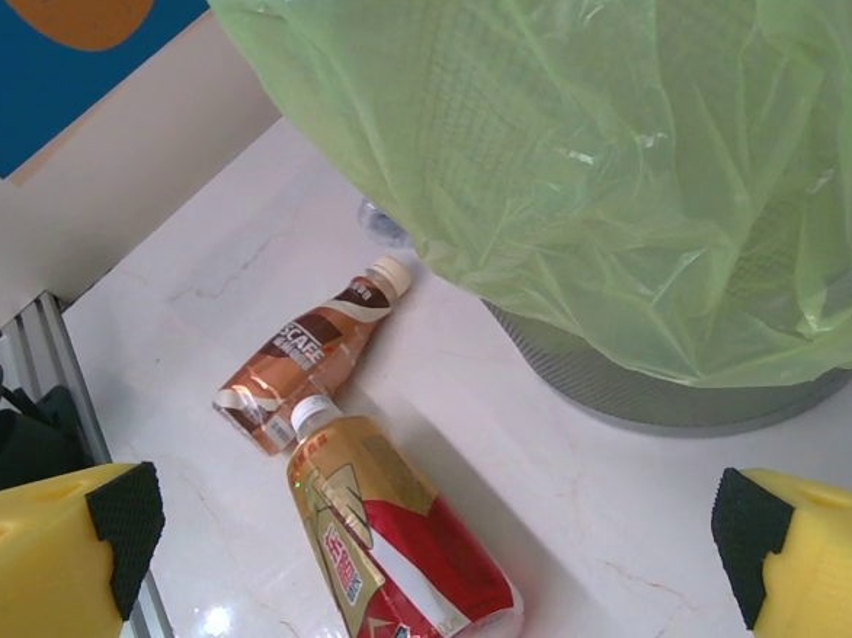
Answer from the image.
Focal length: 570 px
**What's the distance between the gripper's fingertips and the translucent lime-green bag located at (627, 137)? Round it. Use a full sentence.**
The distance from the fingertips to the translucent lime-green bag is 8 cm.

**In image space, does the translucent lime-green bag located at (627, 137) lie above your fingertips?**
Yes.

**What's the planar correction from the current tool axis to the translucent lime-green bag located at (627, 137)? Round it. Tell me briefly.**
You'd move 4 cm right and 5 cm up.

